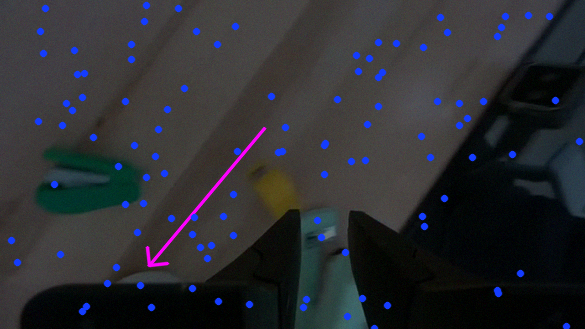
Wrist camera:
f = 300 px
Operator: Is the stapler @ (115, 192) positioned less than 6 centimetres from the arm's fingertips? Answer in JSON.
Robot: {"estimate": false}
